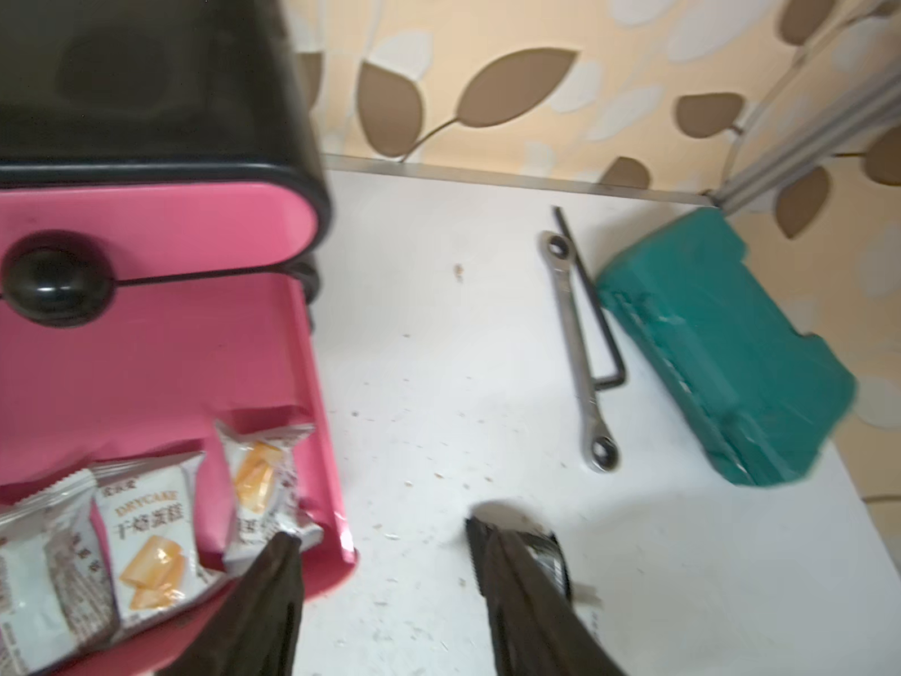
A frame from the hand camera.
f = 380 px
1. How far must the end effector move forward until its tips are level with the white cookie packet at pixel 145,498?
7.0 cm or so.
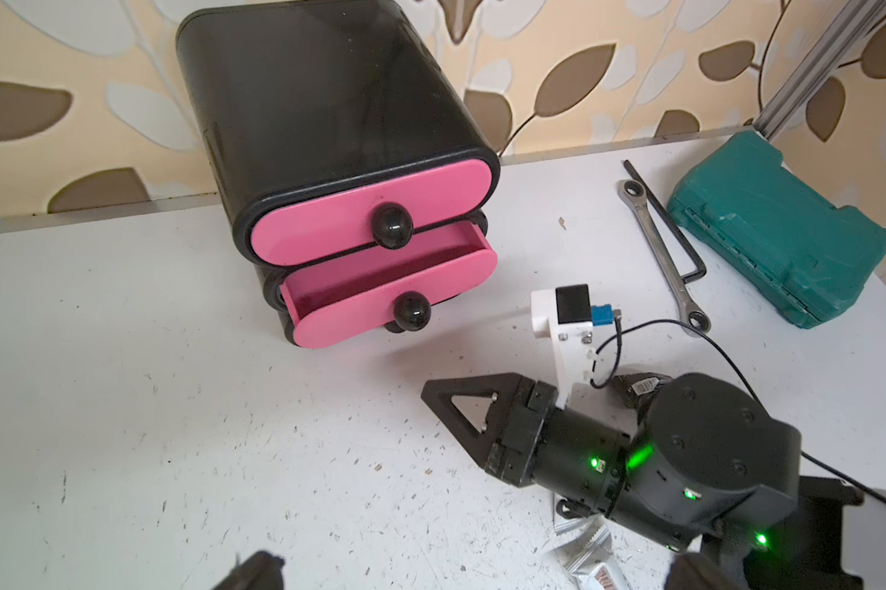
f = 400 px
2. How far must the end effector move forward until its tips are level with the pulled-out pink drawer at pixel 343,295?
24.3 cm or so.
